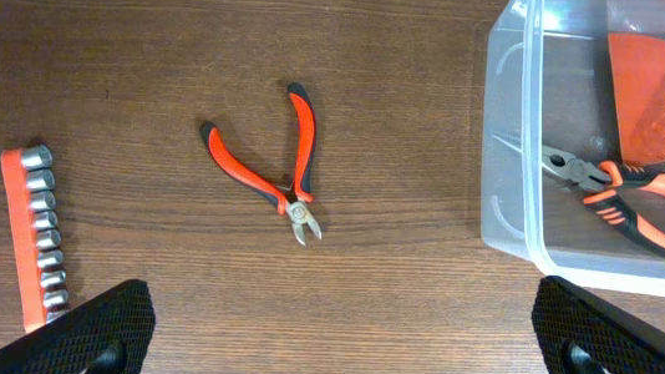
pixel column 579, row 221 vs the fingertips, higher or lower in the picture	higher
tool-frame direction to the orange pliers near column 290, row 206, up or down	down
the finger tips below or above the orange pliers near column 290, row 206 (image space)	below
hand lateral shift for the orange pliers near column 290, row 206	left 3.7 cm
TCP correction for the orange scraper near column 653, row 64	right 23.0 cm, up 0.3 cm
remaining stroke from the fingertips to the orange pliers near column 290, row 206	15.8 cm
